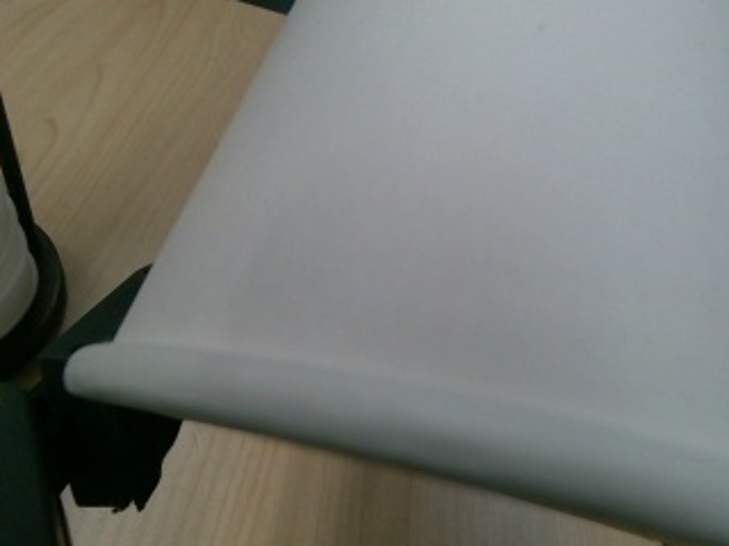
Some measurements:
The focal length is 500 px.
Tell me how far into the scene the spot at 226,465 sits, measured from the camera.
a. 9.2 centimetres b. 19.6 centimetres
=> b.
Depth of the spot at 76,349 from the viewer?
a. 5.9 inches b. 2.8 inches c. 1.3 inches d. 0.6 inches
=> b.
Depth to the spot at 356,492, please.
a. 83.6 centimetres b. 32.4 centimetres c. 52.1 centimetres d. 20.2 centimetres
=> d.
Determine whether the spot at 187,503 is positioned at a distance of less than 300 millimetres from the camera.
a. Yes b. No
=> a.
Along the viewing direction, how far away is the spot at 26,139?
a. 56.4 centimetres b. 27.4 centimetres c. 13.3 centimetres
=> b.
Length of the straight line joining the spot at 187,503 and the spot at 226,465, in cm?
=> 1.9 centimetres
